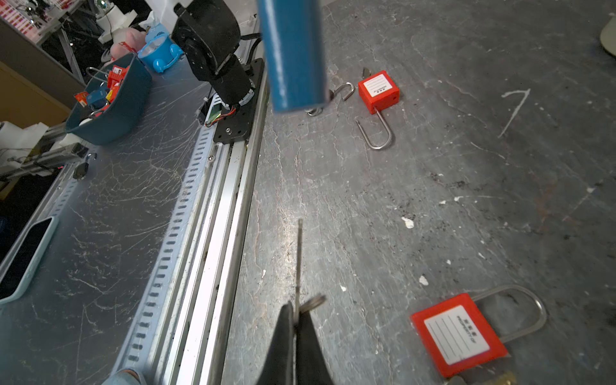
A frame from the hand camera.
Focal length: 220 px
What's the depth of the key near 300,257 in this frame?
Looks like 24 centimeters.
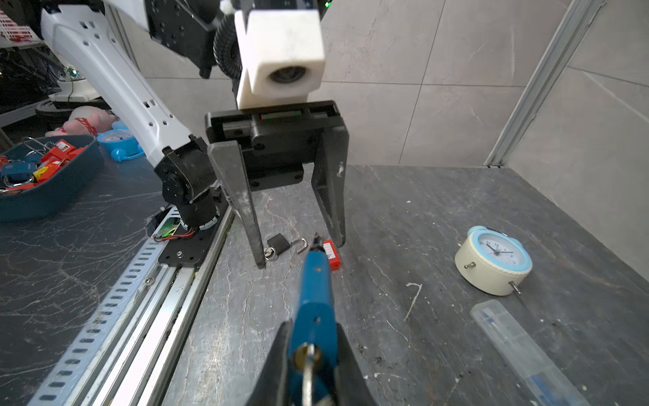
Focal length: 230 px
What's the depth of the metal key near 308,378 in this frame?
Looks like 6 centimeters.
